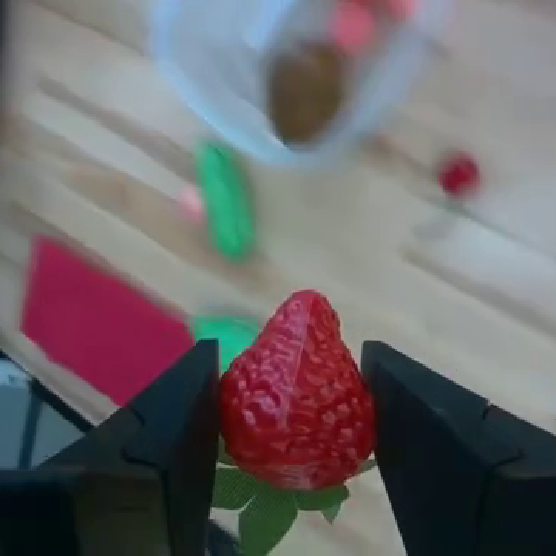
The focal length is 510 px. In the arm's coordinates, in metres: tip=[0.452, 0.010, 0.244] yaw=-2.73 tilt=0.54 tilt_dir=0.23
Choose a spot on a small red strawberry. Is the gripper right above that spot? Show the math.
Small red strawberry: pixel (297, 408)
Going straight down, the gripper lands at: (304, 364)
Error right in the picture ≈ 0.006 m
Error up in the picture ≈ -0.001 m
Picture right, in the arm's axes = (cos(yaw), sin(yaw)) = (cos(-2.73), sin(-2.73)) = (-0.916, -0.400)
Picture up, in the arm's axes = (-sin(yaw), cos(yaw)) = (0.400, -0.916)
Move = error right × picture right + error up × picture up = 0.006 × (-0.916, -0.400) + (-0.001) × (0.400, -0.916) = (-0.006, -0.001) m
New position = tip + move = (0.452, 0.010) + (-0.006, -0.001) = (0.446, 0.009) m
Length of the move = √((-0.006)² + (-0.001)²) = 0.006 m
Lined up (within 0.02 m)? 0.006 < 0.02, so yes
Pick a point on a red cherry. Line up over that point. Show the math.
Red cherry: pixel (459, 172)
Going straight down, the gripper lands at: (304, 364)
Error right in the picture ≈ -0.008 m (measured in the arm's xy plane; from this camera angle, the point appears right of the landing spot)
Error up in the picture ≈ 0.031 m
Picture right, in the arm's axes = (cos(yaw), sin(yaw)) = (cos(-2.73), sin(-2.73)) = (-0.916, -0.400)
Picture up, in the arm's axes = (-sin(yaw), cos(yaw)) = (0.400, -0.916)
Move = error right × picture right + error up × picture up = -0.008 × (-0.916, -0.400) + 0.031 × (0.400, -0.916) = (0.020, -0.025) m
New position = tip + move = (0.452, 0.010) + (0.020, -0.025) = (0.472, -0.015) m
Length of the move = √(0.020² + (-0.025)²) = 0.032 m
Already lined up (within 0.02 m)? 0.032 ≥ 0.02, so no
